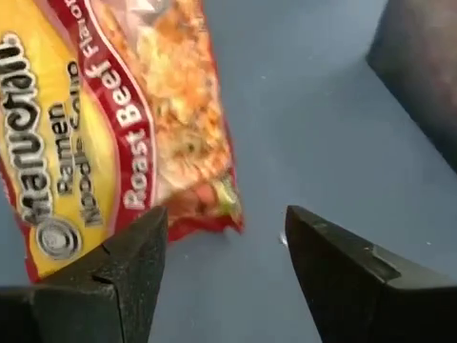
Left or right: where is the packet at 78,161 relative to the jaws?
left
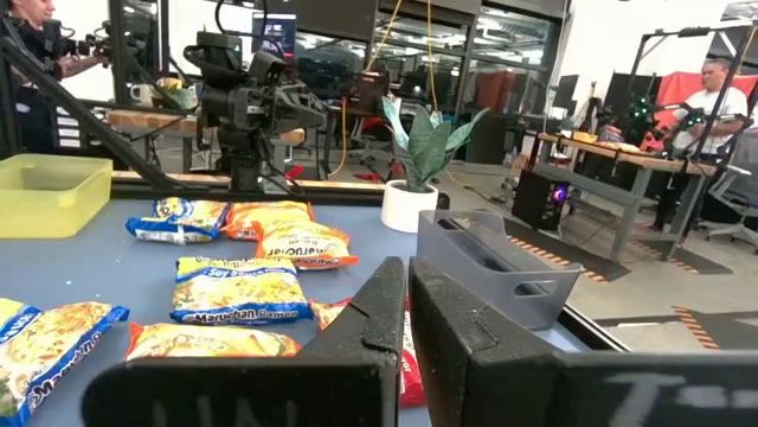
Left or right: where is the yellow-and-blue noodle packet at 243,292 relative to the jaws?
left
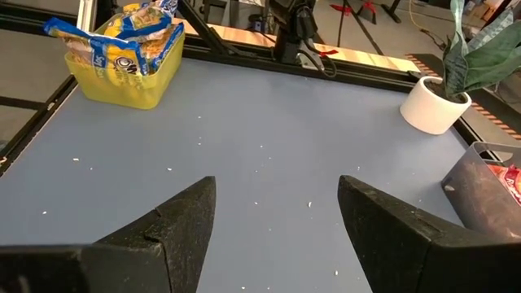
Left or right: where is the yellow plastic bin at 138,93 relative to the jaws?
left
